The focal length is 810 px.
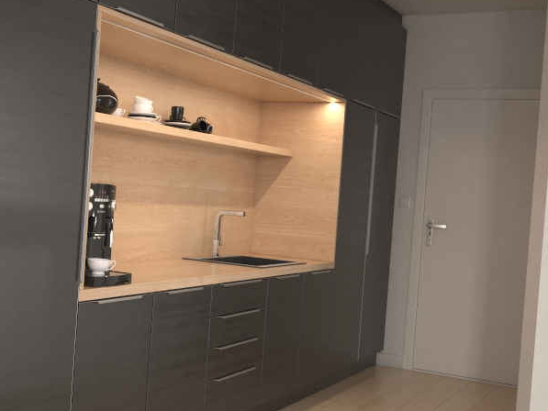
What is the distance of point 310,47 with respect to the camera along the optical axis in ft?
15.4

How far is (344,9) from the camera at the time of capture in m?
5.14

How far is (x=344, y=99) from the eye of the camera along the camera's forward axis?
5258 mm

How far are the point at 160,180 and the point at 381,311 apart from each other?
8.24 ft

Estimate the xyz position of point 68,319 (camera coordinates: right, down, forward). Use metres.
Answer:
(-0.74, 0.41, 2.88)

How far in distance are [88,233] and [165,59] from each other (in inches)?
45.3

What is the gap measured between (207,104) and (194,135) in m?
0.66

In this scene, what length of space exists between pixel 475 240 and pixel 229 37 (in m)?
3.04

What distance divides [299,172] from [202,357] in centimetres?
191

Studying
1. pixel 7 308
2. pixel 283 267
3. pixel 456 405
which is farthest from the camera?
pixel 456 405

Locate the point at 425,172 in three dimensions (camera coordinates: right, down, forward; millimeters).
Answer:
(1138, -253, 6299)

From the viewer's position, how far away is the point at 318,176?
5.34 metres

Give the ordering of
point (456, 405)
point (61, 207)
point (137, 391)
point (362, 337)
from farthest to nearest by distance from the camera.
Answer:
point (362, 337) > point (456, 405) > point (137, 391) > point (61, 207)

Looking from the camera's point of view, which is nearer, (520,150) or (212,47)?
(212,47)

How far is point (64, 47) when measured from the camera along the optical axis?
2.76 meters

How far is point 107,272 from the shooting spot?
328cm

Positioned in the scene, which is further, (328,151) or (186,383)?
(328,151)

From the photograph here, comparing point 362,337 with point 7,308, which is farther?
point 362,337

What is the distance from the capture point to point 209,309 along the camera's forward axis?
383cm

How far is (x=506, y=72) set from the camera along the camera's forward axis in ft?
19.9

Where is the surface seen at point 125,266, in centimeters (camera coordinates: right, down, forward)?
(-73, 30, 394)

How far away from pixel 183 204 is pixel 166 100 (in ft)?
2.04

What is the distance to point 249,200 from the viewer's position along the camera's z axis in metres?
5.45
